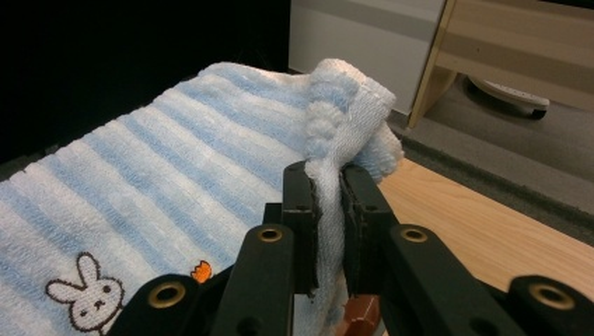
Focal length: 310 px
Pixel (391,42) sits 1.241 meters from the camera.
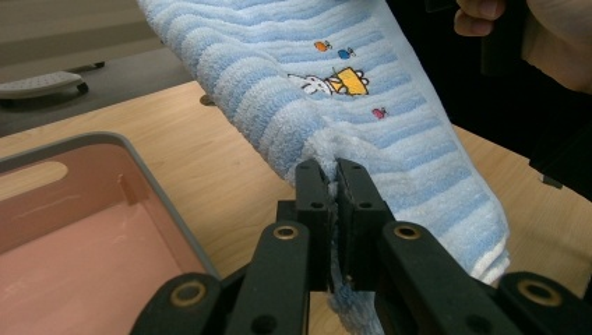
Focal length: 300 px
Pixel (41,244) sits 0.287 meters from the camera.
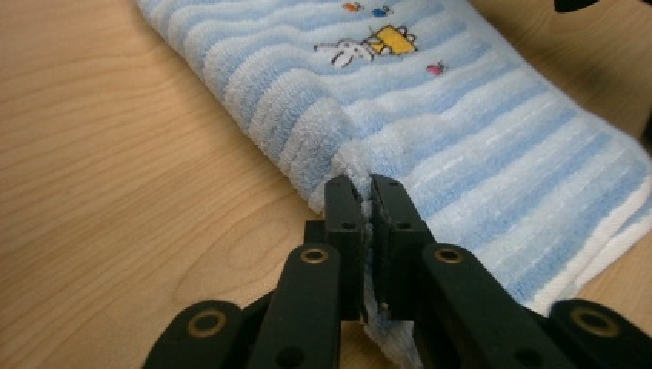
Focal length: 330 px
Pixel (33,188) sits 0.120 meters from the camera.
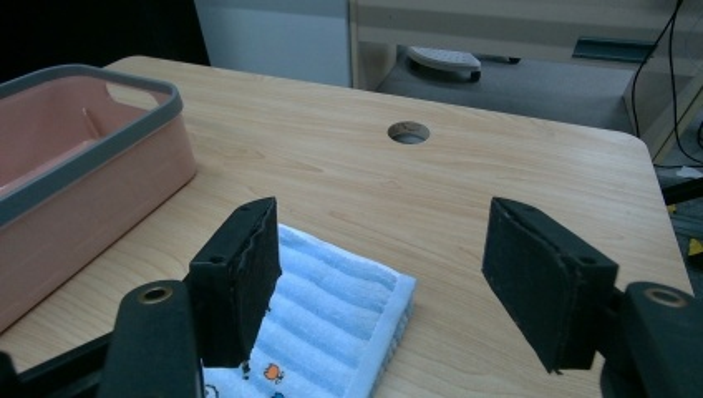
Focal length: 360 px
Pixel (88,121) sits 0.418 meters from the camera.
